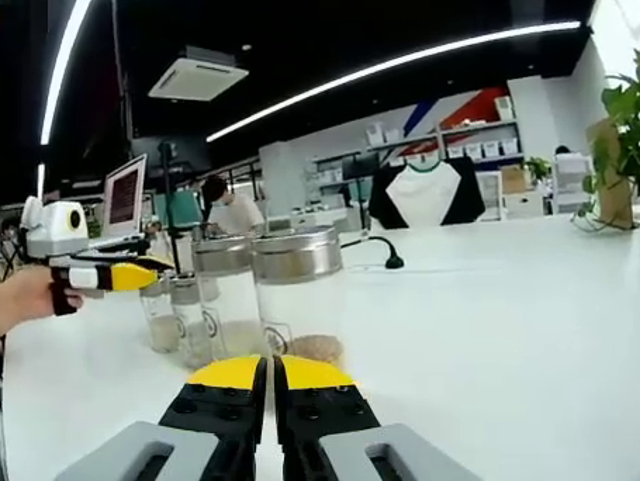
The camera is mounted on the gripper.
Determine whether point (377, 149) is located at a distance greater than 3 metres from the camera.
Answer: Yes
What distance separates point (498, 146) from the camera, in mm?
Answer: 4022 millimetres
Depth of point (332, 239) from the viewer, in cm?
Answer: 16.6 centimetres
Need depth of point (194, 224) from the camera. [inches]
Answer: 75.9 inches
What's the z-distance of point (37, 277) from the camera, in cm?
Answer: 21.4 centimetres
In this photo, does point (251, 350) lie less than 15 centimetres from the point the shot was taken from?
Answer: No
